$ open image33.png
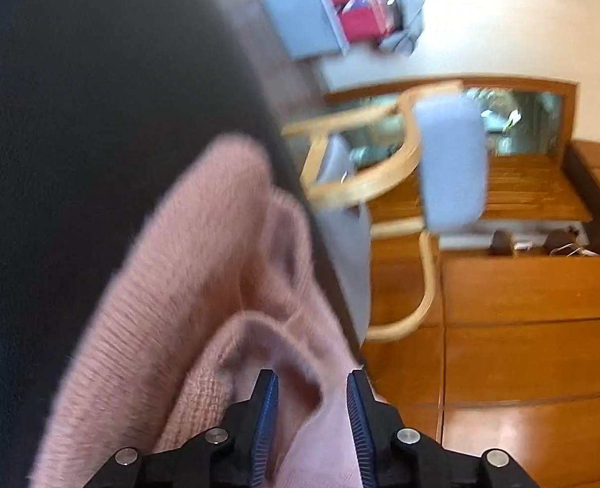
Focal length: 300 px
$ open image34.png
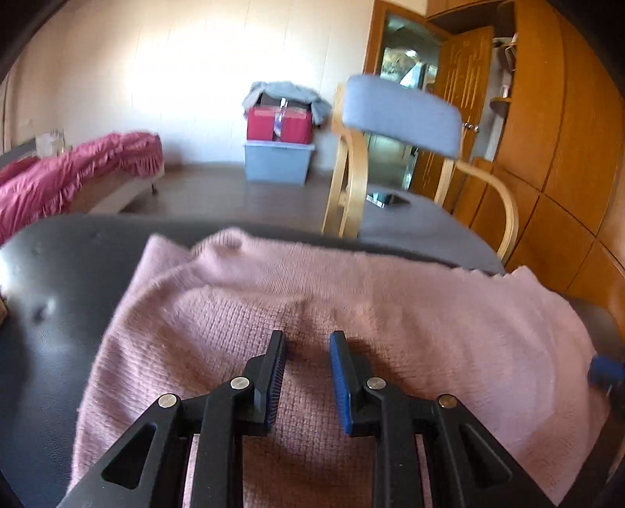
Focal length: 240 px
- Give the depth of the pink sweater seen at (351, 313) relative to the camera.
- 0.137 metres
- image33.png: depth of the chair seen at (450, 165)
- 0.782 metres
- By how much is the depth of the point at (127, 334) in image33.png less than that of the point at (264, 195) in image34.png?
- 1.599 metres
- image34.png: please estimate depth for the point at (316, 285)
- 0.154 metres
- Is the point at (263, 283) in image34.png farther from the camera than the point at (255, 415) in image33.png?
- yes
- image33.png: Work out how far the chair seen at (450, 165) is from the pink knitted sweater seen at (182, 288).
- 0.866 metres
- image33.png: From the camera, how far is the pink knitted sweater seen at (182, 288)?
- 0.104 metres
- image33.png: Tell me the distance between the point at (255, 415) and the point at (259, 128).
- 0.177 metres
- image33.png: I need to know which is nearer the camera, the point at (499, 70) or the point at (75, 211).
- the point at (75, 211)
